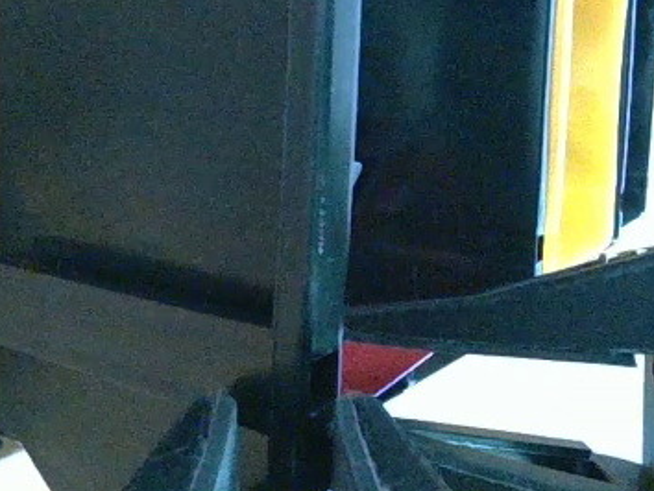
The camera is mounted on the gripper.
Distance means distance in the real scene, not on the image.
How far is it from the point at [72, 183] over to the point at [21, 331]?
2.6 cm

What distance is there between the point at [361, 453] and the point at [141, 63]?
6.4 cm

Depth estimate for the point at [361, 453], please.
7.8 cm

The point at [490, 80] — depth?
18.9 cm

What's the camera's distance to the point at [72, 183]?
11.8 cm

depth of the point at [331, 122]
8.6 cm

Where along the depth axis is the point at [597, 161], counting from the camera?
29.0 cm

